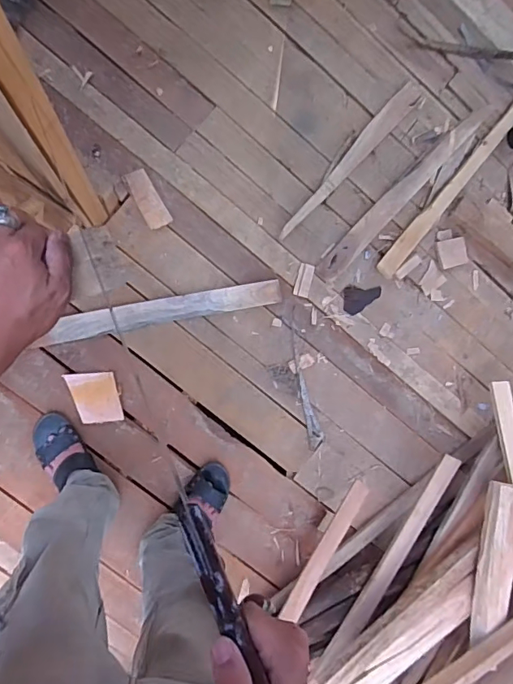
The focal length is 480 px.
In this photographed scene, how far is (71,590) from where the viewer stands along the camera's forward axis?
25.66 inches

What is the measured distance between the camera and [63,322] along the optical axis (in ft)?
3.776

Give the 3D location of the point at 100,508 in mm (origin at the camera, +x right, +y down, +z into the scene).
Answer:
(-332, 353, 1025)

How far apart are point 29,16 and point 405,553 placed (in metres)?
1.558

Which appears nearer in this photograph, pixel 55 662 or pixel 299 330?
pixel 55 662

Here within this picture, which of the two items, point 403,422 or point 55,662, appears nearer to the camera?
point 55,662

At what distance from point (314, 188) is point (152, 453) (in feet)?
2.598

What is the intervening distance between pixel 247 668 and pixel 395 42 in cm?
149.0

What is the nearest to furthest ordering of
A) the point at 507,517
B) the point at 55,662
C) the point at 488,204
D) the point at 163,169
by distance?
the point at 55,662, the point at 507,517, the point at 163,169, the point at 488,204

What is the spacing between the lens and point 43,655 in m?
0.523

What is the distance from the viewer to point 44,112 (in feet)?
2.175

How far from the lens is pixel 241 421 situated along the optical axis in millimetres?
1236

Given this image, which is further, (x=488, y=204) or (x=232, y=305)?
(x=488, y=204)

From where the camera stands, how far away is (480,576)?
1089mm

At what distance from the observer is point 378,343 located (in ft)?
4.268

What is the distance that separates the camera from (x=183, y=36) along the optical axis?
1217 millimetres

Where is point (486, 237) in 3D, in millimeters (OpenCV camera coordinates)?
(639, -289, 1337)

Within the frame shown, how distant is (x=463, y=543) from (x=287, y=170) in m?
1.008

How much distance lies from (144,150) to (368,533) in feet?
3.701

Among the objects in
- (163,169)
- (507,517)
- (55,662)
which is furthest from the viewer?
(163,169)

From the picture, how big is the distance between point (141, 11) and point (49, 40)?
238mm

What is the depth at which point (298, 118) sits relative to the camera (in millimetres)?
1253

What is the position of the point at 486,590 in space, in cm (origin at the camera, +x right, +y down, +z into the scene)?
(51.8, 55.8, 108.4)
